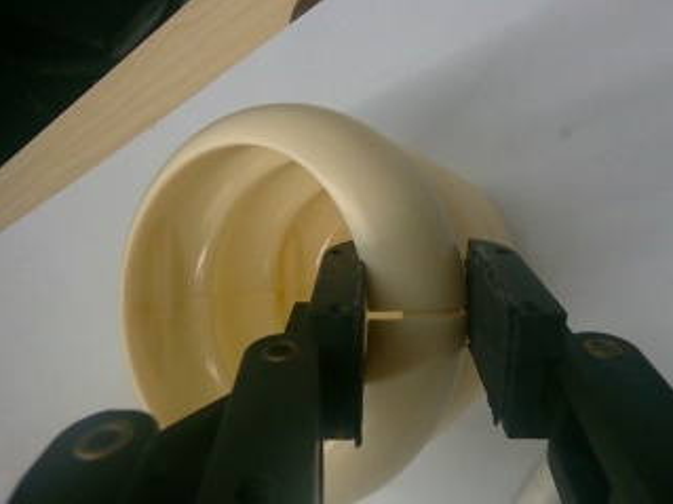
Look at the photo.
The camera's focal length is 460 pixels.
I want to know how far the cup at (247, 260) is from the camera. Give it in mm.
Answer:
190 mm.
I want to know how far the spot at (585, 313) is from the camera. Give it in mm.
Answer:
165 mm.
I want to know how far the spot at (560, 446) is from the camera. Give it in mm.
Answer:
68 mm.
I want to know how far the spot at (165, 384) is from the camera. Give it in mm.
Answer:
189 mm.
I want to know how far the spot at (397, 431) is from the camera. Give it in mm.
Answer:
97 mm.
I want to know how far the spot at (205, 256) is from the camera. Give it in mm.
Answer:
185 mm.
